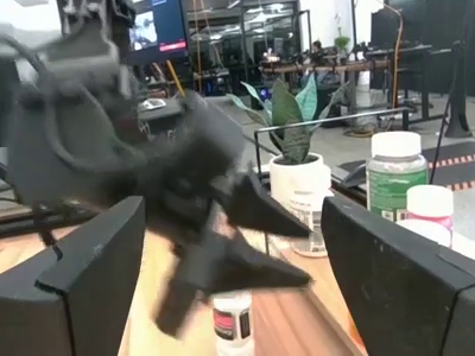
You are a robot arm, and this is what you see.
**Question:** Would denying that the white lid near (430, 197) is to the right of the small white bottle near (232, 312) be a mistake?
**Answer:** yes

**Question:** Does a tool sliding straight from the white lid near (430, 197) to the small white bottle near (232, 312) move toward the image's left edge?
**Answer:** yes

